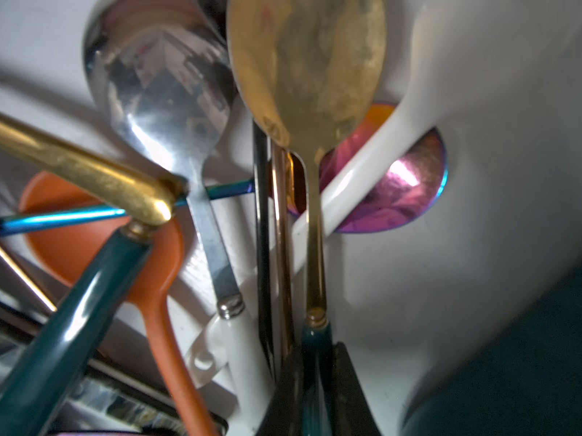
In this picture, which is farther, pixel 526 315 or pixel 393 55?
pixel 526 315

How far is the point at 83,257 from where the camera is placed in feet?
0.260

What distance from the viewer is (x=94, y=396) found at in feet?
0.299

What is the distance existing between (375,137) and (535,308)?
0.101 m

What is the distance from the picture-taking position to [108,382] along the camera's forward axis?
0.091 meters

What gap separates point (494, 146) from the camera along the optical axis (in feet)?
0.262

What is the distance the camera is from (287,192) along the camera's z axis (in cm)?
7.6

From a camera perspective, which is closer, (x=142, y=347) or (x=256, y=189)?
(x=256, y=189)

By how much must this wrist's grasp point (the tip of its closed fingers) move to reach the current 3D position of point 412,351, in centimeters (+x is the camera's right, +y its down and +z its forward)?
(4.3, 0.3, 0.6)

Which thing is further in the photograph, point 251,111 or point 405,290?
point 405,290

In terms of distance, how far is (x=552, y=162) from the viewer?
81 millimetres

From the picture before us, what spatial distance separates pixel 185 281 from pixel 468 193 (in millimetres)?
107

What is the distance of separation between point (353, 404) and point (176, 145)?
79mm

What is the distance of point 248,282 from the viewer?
89 mm

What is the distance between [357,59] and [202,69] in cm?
4.1

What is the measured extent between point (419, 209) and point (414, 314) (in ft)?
0.142

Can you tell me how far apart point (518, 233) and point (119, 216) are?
0.453 feet

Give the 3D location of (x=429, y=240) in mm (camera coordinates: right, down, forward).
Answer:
(53, 8, 89)

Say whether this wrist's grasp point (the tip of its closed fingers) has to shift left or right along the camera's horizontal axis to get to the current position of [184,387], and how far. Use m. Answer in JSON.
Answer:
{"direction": "left", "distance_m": 0.044}

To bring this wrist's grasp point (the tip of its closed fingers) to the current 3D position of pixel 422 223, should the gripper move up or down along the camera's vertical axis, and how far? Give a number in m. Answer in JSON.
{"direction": "up", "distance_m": 0.048}

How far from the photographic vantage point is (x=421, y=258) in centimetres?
9.0

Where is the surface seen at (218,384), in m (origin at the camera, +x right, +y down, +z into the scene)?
(-0.029, 0.064, 0.103)

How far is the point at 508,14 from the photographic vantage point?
6.9 centimetres

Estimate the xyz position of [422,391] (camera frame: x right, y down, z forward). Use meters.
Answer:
(0.060, 0.073, 0.106)

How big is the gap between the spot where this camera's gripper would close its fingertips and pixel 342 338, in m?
0.014
